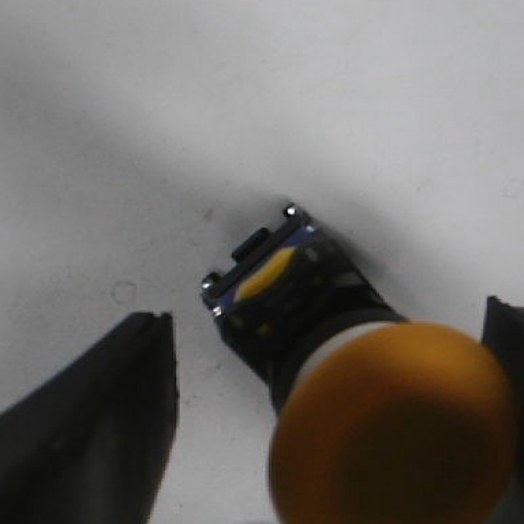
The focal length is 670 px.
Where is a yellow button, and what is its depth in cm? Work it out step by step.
Location: (393, 448)
Edge pixels: (272, 440), (515, 440)
Apparent size = 515 − 272 = 243 px
Actual size ≈ 3.7 cm
Distance = focal length × actual size / apparent size = 670 × 3.7 / 243 = 10.2 cm
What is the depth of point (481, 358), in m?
0.101
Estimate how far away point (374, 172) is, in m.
0.171
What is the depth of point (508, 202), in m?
0.186
